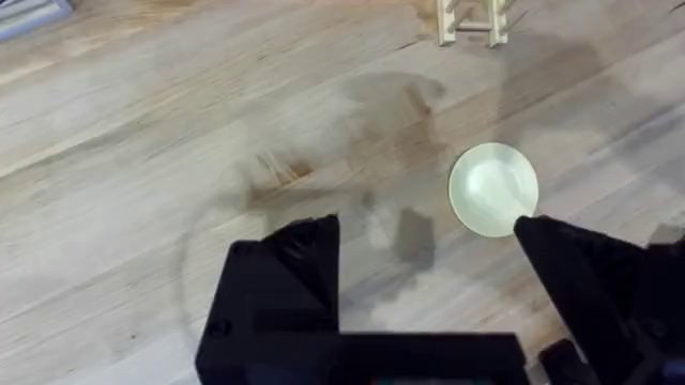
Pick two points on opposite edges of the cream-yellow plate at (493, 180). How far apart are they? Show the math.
Actual span: about 11.4 cm
Edges: (459, 218), (526, 159)
Span in pixels = sqrt((526 - 459)^2 + (218 - 159)^2) = 89 px
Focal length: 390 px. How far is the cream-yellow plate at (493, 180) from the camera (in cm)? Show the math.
Depth = focal length * actual span / span in pixels = 390 * 11.4 / 89 = 50.0 cm
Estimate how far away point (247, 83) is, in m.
0.452
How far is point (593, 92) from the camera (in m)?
0.510
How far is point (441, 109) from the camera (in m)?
0.481
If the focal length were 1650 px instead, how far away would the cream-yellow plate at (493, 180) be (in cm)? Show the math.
Depth = focal length * actual span / span in pixels = 1650 * 11.4 / 89 = 211.3 cm
